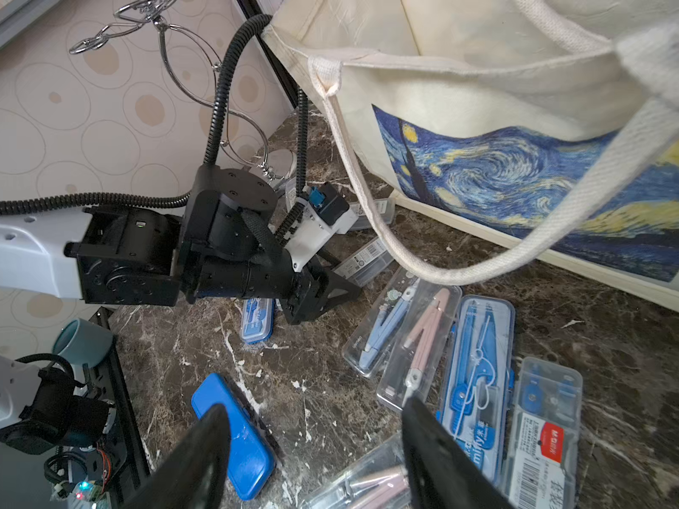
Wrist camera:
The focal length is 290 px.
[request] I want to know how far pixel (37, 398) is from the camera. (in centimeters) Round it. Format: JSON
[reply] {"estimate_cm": 34}
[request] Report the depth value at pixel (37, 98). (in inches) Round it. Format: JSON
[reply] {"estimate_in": 18}
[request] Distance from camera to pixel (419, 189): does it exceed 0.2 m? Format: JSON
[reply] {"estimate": true}
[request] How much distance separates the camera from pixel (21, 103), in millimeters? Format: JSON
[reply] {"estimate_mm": 448}
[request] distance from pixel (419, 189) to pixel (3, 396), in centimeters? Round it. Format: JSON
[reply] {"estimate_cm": 53}
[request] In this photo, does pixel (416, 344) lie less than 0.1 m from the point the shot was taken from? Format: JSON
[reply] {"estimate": false}
